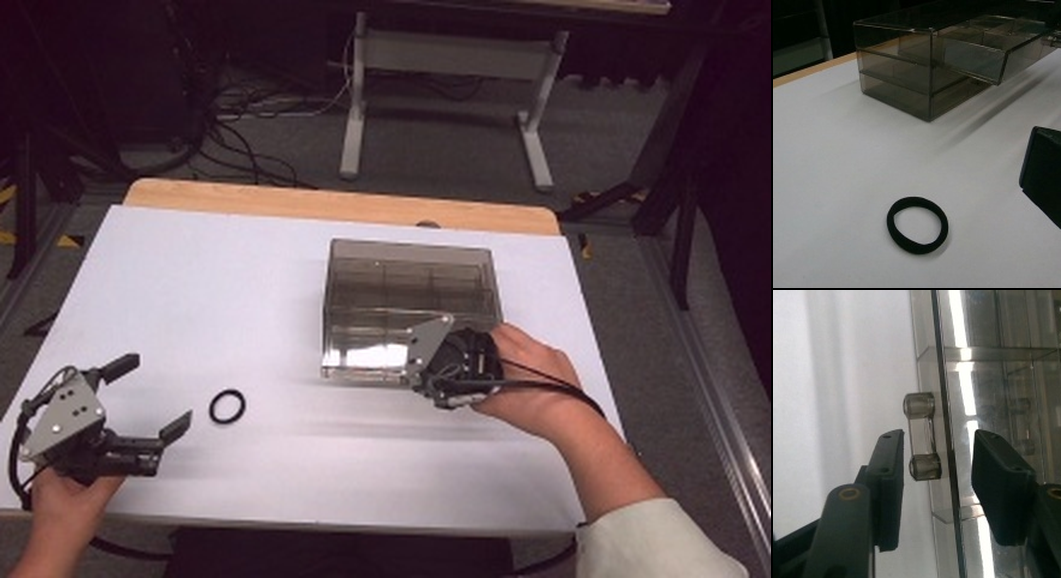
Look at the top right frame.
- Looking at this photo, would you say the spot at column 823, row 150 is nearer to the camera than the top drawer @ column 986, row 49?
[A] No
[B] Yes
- [A] No
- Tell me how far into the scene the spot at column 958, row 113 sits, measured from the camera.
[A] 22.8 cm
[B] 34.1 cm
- [B] 34.1 cm
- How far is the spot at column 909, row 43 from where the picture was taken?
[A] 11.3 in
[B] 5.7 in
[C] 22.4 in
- [A] 11.3 in
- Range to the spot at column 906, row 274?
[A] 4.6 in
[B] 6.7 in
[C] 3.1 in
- [B] 6.7 in
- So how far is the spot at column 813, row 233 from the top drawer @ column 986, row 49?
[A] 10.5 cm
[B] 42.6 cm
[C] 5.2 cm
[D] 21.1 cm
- [D] 21.1 cm
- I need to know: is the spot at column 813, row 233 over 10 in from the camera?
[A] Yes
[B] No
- [B] No
